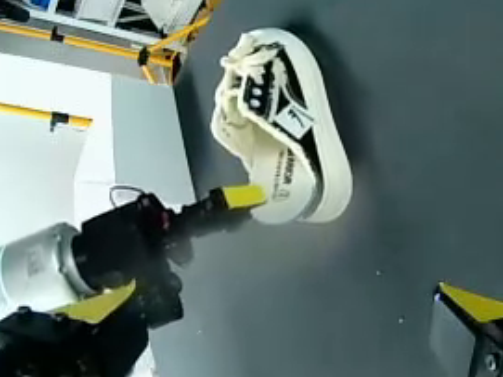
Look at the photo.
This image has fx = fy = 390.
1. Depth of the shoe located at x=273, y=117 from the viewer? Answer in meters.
Approximately 0.372 m.
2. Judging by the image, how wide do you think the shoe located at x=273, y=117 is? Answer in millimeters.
Approximately 113 mm.
